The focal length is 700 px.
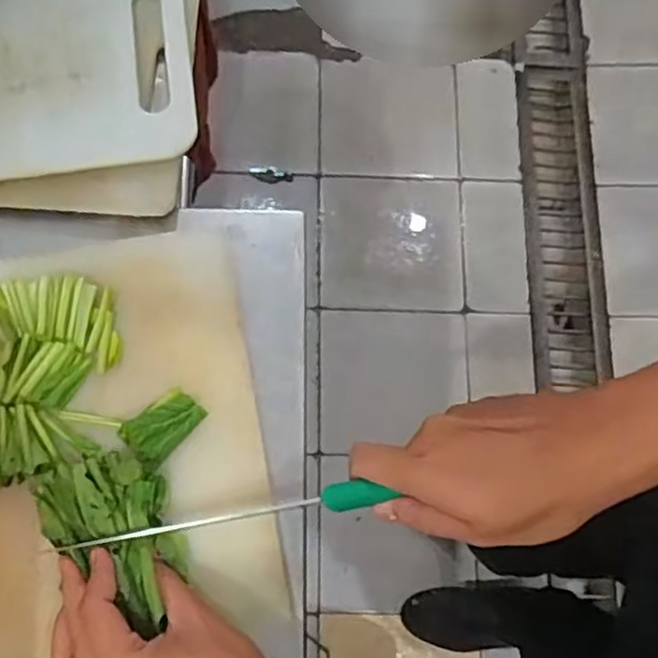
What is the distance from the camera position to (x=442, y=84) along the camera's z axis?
1629 millimetres

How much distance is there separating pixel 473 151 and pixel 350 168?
0.277 metres

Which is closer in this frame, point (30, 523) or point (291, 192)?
point (30, 523)

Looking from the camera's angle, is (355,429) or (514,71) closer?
(355,429)

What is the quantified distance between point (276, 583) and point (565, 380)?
3.861 ft

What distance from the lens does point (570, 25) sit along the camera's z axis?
5.812ft

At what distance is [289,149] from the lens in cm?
176.4

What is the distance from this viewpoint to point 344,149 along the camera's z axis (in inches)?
61.11

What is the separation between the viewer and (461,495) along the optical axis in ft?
1.275

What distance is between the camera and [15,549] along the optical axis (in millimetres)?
451

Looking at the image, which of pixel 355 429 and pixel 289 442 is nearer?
pixel 289 442

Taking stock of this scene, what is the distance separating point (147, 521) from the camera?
1.429ft

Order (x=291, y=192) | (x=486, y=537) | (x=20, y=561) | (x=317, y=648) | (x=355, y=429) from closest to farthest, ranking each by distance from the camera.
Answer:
(x=486, y=537) < (x=20, y=561) < (x=317, y=648) < (x=355, y=429) < (x=291, y=192)

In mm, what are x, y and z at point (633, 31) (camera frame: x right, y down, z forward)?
(728, -705, 1854)

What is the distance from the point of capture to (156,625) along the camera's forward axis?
0.391 m

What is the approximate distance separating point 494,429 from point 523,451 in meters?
0.023

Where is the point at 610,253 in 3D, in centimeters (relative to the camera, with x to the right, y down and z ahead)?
(62.5, -15.9, 164.3)

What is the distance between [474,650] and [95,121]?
1.122m

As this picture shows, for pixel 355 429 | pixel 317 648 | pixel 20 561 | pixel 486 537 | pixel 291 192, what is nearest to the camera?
pixel 486 537

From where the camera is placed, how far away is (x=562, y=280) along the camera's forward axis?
156.1 centimetres

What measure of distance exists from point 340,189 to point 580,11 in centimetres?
76.5

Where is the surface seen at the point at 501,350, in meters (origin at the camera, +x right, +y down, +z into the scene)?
(0.354, 0.049, 1.478)

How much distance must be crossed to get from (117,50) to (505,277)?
110.9 cm
